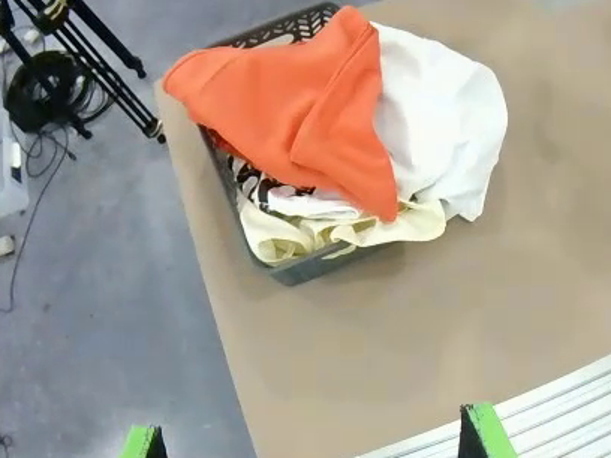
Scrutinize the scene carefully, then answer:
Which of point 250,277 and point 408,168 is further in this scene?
point 250,277

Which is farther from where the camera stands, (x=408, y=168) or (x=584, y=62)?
(x=584, y=62)

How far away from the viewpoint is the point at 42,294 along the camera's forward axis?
5.449 feet

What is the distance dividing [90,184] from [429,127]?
4.880 feet

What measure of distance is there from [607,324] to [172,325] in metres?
1.25

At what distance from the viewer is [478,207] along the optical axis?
65.6 centimetres

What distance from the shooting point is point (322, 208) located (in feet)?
1.77

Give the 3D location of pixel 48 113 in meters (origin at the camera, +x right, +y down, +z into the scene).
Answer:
(-0.957, -0.446, 1.851)

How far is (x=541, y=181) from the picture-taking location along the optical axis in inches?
26.45

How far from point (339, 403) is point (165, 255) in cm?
113.2

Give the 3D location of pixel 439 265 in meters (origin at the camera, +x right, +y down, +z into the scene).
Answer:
(0.166, 0.044, 0.658)

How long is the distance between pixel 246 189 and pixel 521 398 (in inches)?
19.47

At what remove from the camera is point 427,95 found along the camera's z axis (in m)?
0.56

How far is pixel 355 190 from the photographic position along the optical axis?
504 mm

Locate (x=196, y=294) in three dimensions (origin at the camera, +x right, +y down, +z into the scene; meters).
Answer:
(-0.324, 0.193, 1.593)

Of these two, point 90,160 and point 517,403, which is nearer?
point 517,403

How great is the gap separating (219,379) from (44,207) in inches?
34.68

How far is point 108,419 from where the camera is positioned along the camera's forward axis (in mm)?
1512

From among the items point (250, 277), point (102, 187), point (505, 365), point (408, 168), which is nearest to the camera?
point (408, 168)

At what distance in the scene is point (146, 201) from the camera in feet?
5.60

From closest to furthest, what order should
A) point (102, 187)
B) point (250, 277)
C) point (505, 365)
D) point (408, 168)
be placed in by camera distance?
point (408, 168) → point (505, 365) → point (250, 277) → point (102, 187)

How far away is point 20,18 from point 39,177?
33.93 inches

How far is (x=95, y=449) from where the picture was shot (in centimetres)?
148.8
